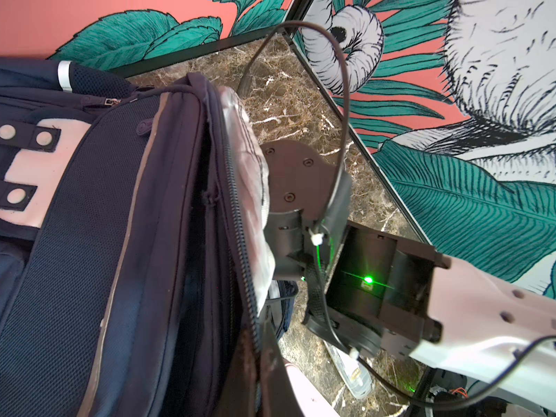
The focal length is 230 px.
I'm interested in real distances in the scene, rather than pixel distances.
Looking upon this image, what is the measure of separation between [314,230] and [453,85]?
503 millimetres

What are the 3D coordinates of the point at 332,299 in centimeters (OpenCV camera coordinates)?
(3.9, 6.2, 17.9)

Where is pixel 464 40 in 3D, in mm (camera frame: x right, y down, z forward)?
(313, -266, 419)

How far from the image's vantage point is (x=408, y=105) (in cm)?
52.8

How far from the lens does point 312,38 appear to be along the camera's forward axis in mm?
594

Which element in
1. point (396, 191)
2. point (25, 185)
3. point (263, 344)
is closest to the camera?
point (263, 344)

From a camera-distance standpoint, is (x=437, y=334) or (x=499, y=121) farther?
(x=499, y=121)

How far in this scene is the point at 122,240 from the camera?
0.482 ft

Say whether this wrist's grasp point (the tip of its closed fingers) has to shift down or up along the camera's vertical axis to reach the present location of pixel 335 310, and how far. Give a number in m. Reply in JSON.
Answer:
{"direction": "down", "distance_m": 0.020}

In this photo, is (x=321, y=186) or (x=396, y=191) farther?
(x=396, y=191)

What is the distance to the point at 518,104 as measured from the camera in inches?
16.46

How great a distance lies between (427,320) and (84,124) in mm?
327

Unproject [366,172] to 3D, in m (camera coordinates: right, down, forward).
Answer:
(0.200, -0.079, 0.554)

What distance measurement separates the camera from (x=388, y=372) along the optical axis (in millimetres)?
441

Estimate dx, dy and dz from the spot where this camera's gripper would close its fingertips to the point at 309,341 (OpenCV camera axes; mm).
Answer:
(58, 151, 294)

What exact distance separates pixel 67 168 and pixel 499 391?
317mm

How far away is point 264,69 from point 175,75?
19.2 centimetres

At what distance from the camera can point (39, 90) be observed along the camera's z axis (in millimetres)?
236

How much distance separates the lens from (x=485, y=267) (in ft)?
1.96

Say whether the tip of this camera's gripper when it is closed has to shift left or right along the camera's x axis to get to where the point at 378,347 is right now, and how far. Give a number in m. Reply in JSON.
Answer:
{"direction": "right", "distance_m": 0.078}

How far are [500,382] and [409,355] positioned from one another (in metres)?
0.04

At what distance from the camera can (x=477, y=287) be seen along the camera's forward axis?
0.16 metres

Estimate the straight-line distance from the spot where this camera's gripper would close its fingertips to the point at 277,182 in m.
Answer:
0.08

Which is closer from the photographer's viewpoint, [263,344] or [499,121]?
[263,344]

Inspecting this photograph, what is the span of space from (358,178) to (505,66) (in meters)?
0.27

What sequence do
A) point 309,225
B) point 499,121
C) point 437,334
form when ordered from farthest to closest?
point 499,121
point 437,334
point 309,225

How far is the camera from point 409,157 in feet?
1.92
